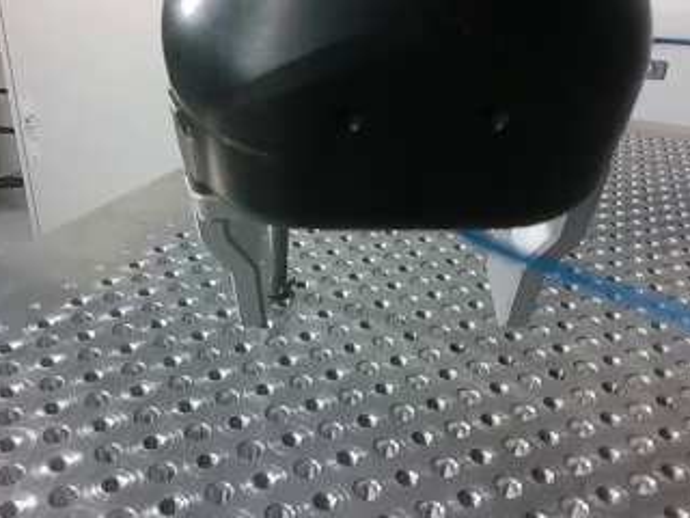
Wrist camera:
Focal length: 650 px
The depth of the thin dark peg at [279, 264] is 297 mm.
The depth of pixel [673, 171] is 515 mm.
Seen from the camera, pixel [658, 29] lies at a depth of 1032 mm.
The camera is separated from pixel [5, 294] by 286 mm.
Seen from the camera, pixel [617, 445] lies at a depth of 226 mm.
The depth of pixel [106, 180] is 1543 mm.
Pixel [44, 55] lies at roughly 1459 mm from the camera.
